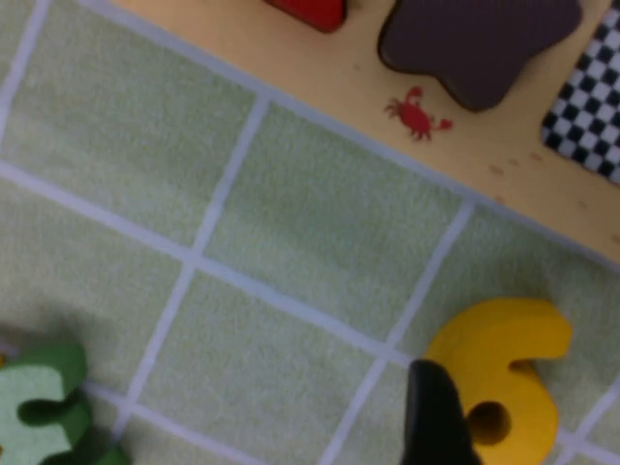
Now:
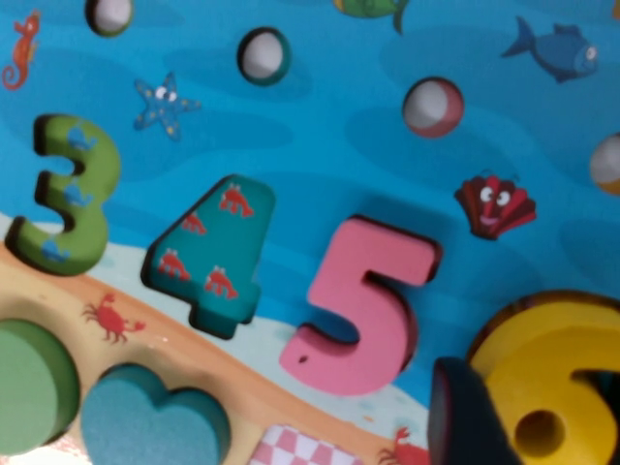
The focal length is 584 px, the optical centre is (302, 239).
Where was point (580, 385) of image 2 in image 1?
moved
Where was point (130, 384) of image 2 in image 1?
out of view
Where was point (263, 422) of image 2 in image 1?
out of view
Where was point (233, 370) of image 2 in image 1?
out of view
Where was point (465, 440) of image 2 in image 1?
on the gripper
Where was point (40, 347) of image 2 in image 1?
out of view
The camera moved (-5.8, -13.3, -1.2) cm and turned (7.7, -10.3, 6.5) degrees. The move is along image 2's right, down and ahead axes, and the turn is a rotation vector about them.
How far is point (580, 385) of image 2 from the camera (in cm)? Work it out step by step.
Match in image 1: it moved, so can't triangulate
Depth ≈ 12.1 cm
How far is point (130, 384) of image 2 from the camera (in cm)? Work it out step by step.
Match in image 1: out of view, so can't triangulate
Depth ≈ 15.1 cm
